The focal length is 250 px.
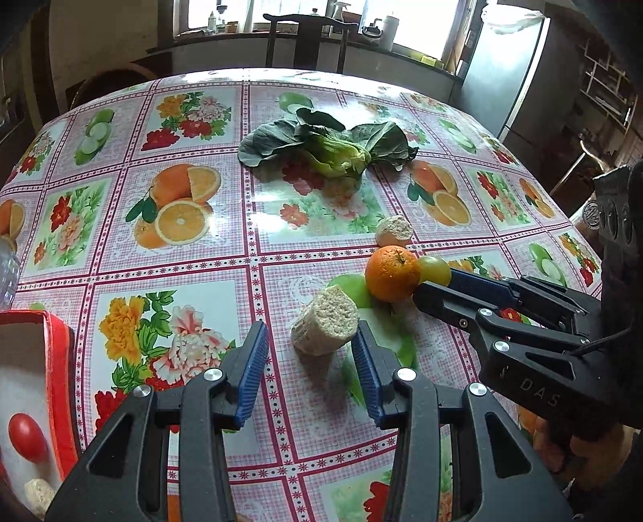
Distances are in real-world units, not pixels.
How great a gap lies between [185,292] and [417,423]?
0.134 m

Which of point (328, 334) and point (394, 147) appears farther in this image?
point (394, 147)

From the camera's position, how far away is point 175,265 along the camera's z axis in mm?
143

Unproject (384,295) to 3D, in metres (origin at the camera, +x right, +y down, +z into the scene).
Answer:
(0.045, 0.019, 0.141)

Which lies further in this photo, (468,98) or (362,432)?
(468,98)

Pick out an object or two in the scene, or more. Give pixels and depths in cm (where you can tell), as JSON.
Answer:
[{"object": "dark chair", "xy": [306, 41]}, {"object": "red tray", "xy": [59, 361]}, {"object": "tomato", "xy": [26, 437]}, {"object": "leafy green vegetable", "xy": [329, 145], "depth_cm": 19.1}, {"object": "small green fruit", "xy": [434, 271], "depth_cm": 14.3}]

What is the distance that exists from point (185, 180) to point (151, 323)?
4.80 inches

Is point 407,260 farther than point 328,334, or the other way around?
point 407,260

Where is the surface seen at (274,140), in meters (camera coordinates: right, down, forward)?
(-0.032, -0.114, 0.209)

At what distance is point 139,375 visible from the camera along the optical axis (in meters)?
0.102

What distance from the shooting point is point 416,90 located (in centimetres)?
116.1

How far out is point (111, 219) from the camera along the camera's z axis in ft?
0.506

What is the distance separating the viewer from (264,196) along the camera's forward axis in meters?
0.186

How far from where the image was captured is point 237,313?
133 mm

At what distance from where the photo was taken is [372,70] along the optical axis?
3.443 ft

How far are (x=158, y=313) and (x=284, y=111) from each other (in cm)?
23.9

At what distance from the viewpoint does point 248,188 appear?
7.41 inches

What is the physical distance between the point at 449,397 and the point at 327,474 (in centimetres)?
7.3
